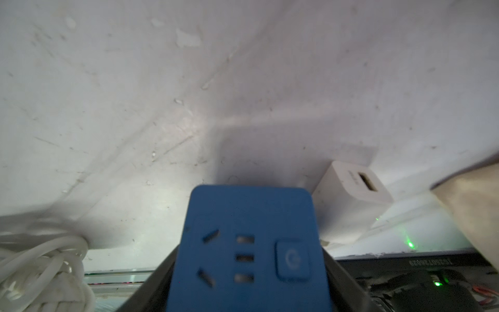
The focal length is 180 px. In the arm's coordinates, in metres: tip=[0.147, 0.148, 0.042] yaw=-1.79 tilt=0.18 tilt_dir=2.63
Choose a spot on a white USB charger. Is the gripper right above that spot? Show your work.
White USB charger: at (351, 199)
Spot straight below the gripper: (250, 201)
Error right in the image ≈ 0.048 m
Error up in the image ≈ 0.033 m
Image right, in the arm's axes = (cos(yaw), sin(yaw)) = (cos(-1.79), sin(-1.79)) = (-0.217, -0.976)
Image up, in the arm's axes = (-sin(yaw), cos(yaw)) = (0.976, -0.217)
Move = error right · image right + error up · image up = 0.048 · (-0.217, -0.976) + 0.033 · (0.976, -0.217) = (0.022, -0.054) m
New position = tip + move = (0.147, 0.148) + (0.022, -0.054) = (0.169, 0.094) m
Distance to move = √(0.022² + (-0.054)²) = 0.058 m
Lined up (within 0.02 m)? 0.058 ≥ 0.02, so no
